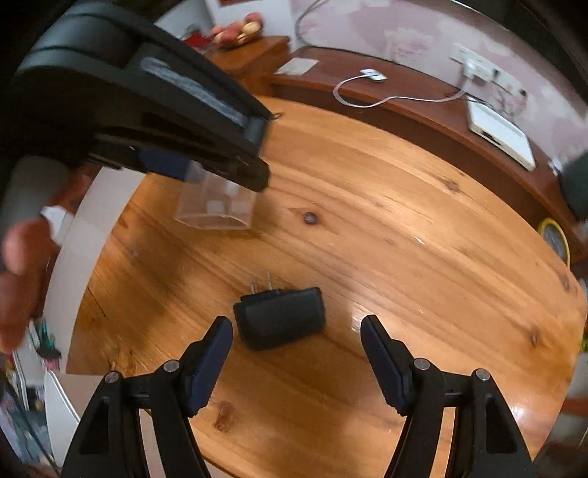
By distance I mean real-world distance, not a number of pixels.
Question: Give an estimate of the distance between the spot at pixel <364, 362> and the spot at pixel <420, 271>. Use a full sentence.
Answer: The straight-line distance between the spot at pixel <364, 362> and the spot at pixel <420, 271> is 7.9 cm.

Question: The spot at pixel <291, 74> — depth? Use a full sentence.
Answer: The image puts the spot at pixel <291, 74> at a depth of 66.6 cm.

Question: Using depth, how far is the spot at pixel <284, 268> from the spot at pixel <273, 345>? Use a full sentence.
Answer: distance from the spot at pixel <284, 268> to the spot at pixel <273, 345> is roughly 5.7 cm

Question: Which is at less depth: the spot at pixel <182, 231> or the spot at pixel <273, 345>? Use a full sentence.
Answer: Between the spot at pixel <273, 345> and the spot at pixel <182, 231>, the nearer to the camera turns out to be the spot at pixel <273, 345>.

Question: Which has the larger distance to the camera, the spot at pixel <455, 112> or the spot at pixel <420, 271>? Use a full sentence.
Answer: Between the spot at pixel <455, 112> and the spot at pixel <420, 271>, the object deeper in the scene is the spot at pixel <455, 112>.

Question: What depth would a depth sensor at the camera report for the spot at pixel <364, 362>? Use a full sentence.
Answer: The camera sees the spot at pixel <364, 362> at a depth of 14.2 cm.

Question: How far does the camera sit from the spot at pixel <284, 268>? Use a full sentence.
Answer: The spot at pixel <284, 268> lies at roughly 16.7 cm from the camera.

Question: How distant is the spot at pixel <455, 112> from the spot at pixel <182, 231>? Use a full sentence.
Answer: From the spot at pixel <182, 231> to the spot at pixel <455, 112> it is 92.1 cm.

